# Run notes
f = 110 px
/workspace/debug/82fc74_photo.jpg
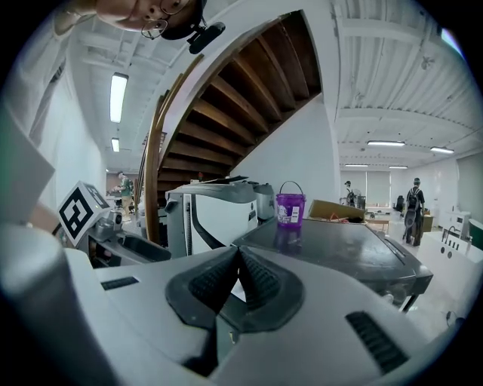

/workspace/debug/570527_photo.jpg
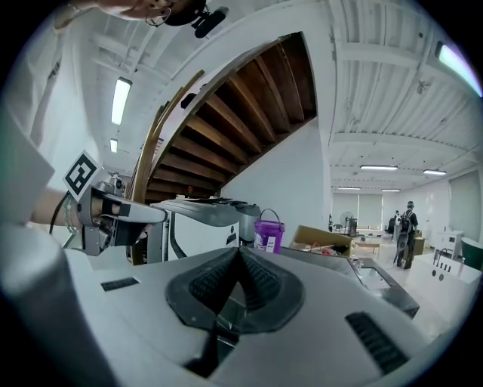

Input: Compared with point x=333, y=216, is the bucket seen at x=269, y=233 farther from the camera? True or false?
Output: false
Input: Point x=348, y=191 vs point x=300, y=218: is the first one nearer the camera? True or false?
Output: false
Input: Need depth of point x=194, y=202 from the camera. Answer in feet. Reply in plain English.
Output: The range from the camera to point x=194, y=202 is 2.4 feet.
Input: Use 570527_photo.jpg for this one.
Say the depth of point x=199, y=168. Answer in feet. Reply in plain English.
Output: From where the picture was taken, point x=199, y=168 is about 5.2 feet away.
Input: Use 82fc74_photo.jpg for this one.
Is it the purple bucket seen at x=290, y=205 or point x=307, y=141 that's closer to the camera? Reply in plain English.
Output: For the purple bucket seen at x=290, y=205 versus point x=307, y=141, closer to the camera is the purple bucket seen at x=290, y=205.
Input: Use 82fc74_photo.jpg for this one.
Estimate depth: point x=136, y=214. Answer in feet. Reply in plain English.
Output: Along the camera's viewing axis, point x=136, y=214 is 4.8 feet out.
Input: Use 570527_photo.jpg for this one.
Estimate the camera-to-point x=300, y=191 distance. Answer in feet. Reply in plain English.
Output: The depth of point x=300, y=191 is 4.9 feet.
